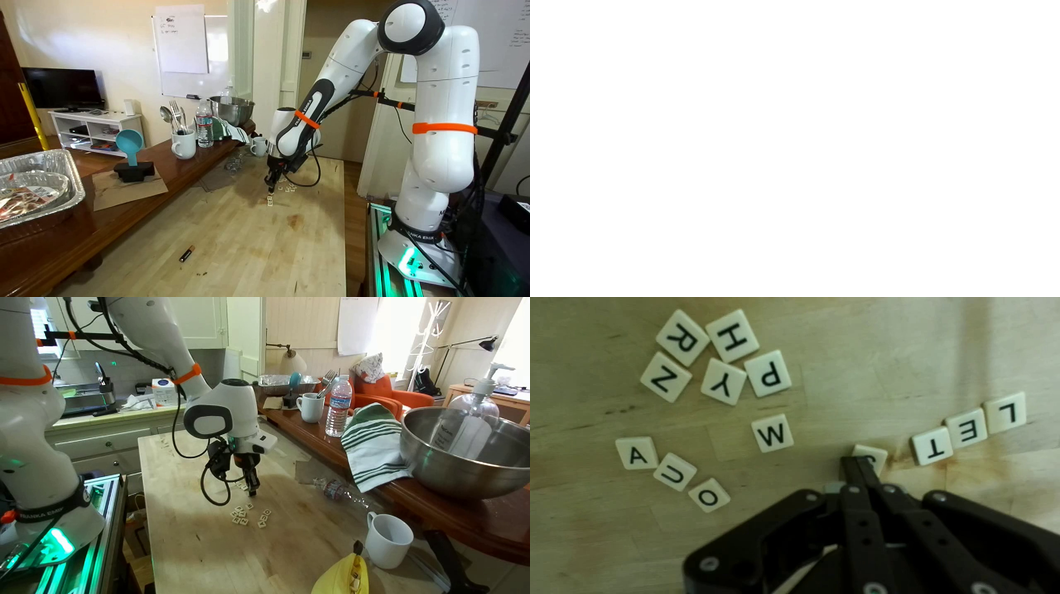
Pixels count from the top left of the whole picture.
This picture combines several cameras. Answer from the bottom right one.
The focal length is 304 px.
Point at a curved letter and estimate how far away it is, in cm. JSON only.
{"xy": [880, 456], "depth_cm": 17.3}
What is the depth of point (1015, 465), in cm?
17.6
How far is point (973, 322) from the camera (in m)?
0.141
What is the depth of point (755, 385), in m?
0.150
